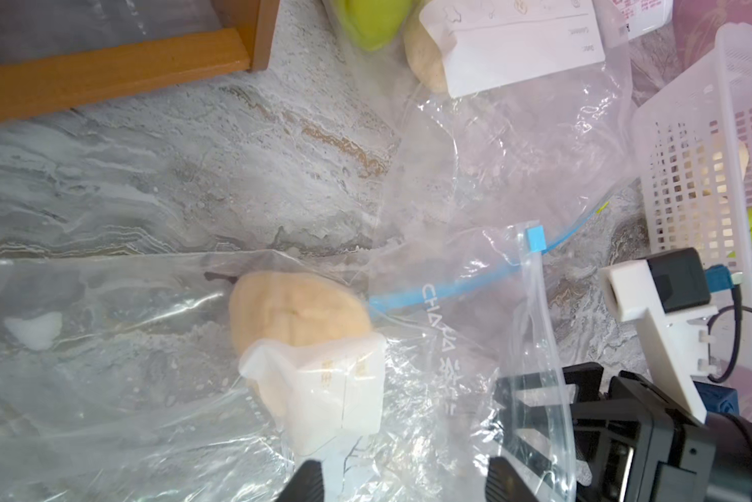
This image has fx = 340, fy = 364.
Question: Is the bag at <111, 456> at a distance of less than 0.098 m from the tips of the gripper fingers?
Answer: no

